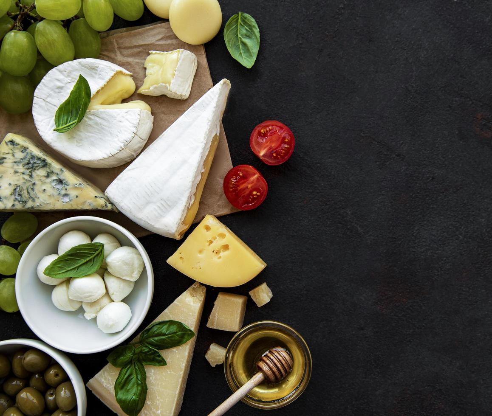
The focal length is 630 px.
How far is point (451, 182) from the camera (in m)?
0.560
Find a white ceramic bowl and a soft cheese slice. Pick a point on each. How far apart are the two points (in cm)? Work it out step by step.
White ceramic bowl: at (75, 321), depth ~ 54.0 cm
Soft cheese slice: at (172, 169), depth ~ 53.9 cm
Gap in the image plane ~ 15.6 cm
Depth gap = 54.0 - 53.9 = 0.1 cm
Distance = sqrt(gap in the image plane**2 + depth gap**2) = sqrt(15.6**2 + 0.1**2) = 15.6 cm
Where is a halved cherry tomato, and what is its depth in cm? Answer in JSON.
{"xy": [245, 187], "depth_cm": 55.1}
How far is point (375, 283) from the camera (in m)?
0.565
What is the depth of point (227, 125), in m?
0.574
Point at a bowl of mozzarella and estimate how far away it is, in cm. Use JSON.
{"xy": [89, 294], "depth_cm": 52.0}
